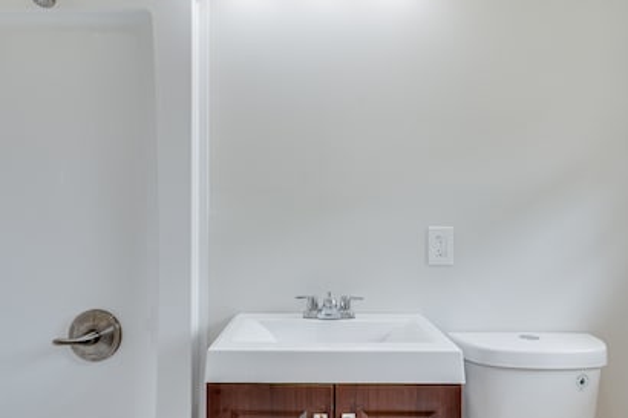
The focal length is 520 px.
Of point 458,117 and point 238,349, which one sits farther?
point 458,117

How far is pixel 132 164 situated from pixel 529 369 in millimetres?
1274

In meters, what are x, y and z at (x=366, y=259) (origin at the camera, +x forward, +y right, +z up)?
(1.62, 0.16, -0.16)

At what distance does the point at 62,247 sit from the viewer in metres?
1.60

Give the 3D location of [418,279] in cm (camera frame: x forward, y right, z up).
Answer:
(161, 33, -22)

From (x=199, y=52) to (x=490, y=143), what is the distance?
0.94m

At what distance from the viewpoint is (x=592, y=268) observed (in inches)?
63.2

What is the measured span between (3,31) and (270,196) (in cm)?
96

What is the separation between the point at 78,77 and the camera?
161 cm

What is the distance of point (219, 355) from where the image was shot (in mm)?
1229

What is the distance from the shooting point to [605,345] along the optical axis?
155 cm

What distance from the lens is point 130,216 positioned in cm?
159

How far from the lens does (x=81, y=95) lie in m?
1.61

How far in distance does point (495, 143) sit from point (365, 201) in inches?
17.4

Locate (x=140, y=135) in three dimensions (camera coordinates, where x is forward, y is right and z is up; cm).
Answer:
(160, -53, 22)

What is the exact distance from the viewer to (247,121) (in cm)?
163

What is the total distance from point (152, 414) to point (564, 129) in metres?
1.53

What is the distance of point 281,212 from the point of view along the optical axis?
1622 mm

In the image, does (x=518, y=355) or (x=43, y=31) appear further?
(x=43, y=31)

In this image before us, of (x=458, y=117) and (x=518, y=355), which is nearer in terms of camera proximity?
(x=518, y=355)

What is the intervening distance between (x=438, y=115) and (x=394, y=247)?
1.41 feet
